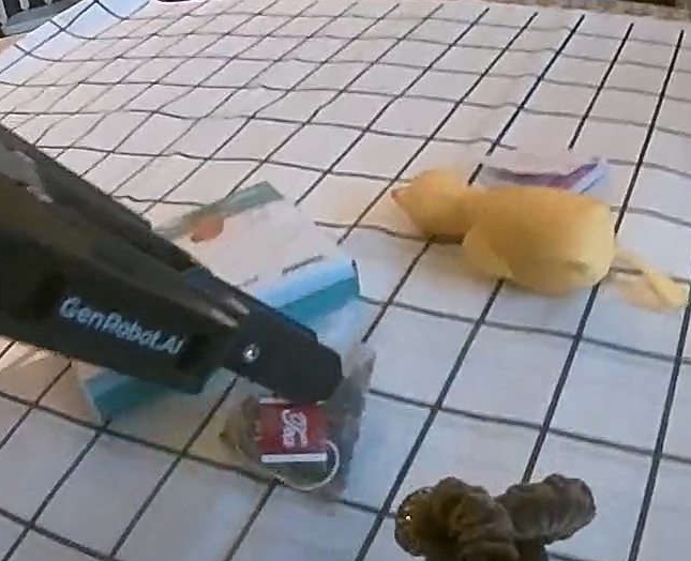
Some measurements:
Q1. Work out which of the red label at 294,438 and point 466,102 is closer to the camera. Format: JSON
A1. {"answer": "red label at 294,438"}

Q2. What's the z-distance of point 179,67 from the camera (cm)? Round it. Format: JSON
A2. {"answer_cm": 58}

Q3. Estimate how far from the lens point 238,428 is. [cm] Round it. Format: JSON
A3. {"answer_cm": 26}

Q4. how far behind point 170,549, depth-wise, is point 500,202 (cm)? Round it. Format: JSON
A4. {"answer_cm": 8}

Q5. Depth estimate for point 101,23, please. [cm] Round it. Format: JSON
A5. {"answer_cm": 71}

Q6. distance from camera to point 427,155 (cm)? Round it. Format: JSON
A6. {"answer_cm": 41}

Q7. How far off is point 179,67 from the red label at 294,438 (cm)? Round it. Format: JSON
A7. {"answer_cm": 41}

